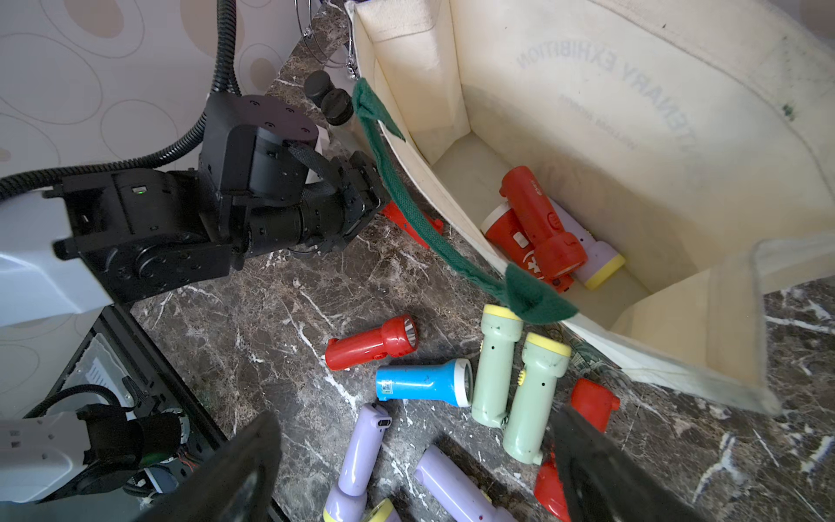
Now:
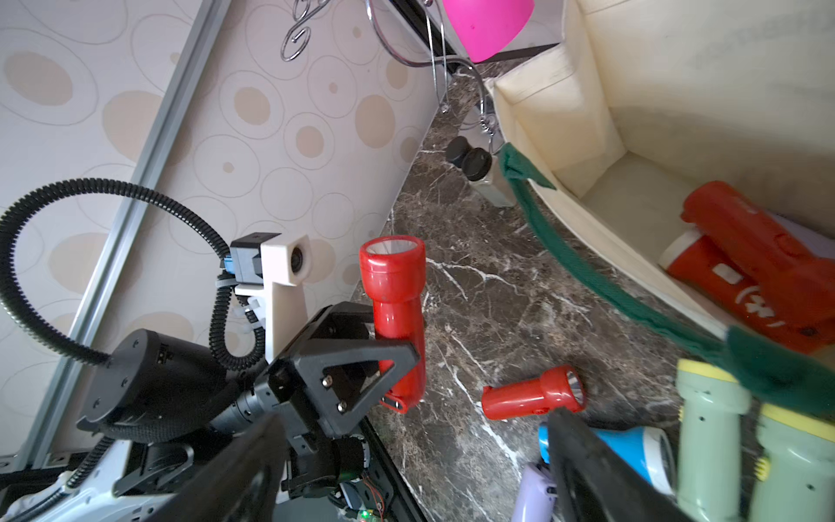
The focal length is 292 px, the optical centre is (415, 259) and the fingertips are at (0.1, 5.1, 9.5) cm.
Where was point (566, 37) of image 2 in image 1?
out of view
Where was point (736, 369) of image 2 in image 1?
[509, 298]
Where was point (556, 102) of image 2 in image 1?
[415, 56]
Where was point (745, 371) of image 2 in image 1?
[514, 298]
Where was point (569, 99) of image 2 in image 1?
[427, 57]
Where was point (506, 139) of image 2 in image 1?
[361, 75]
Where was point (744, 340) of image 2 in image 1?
[515, 273]
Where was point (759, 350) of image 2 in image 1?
[522, 280]
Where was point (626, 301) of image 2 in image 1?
[453, 255]
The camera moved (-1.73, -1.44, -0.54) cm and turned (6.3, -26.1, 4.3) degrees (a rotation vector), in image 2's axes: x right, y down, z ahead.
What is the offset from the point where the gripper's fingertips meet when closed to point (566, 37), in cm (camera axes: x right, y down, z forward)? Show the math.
Same point in image 1: out of view, so can't triangulate
Depth: about 21.0 cm
Right of the camera: about 10.8 cm
Down from the camera: about -14.9 cm
From the fingertips = (right, down, depth) - fingertips = (10.8, -14.9, 21.0) - (0.1, 5.1, 9.5) = (10.7, -20.0, 11.5) cm
Between the fingers? no
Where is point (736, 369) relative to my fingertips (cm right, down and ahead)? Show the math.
Same point in image 1: (509, 298)
Lens distortion: small, but non-square pixels can throw off triangulation
Depth: about 11.7 cm
Right of the camera: about 12.8 cm
Down from the camera: about 4.1 cm
From the fingertips = (right, down, depth) - fingertips = (12.8, 4.1, 11.7) - (0.1, 5.1, 9.5) = (12.7, -1.0, 2.2) cm
Between the fingers? no
